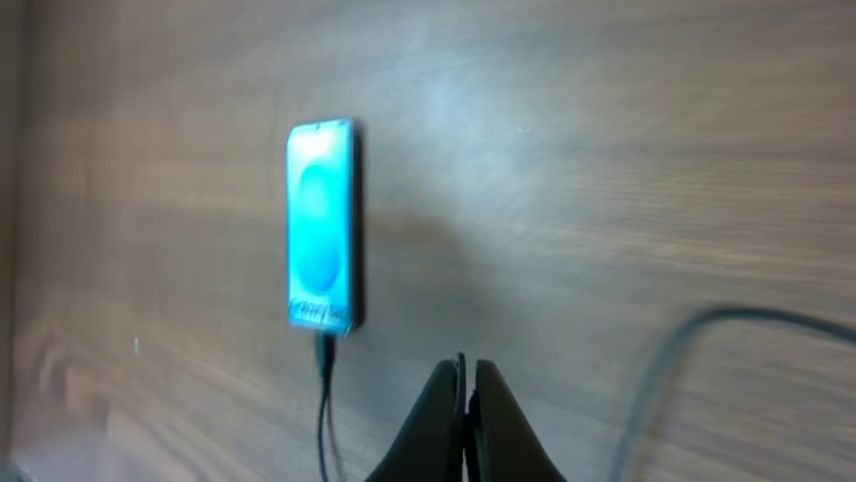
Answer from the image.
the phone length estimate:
6 in
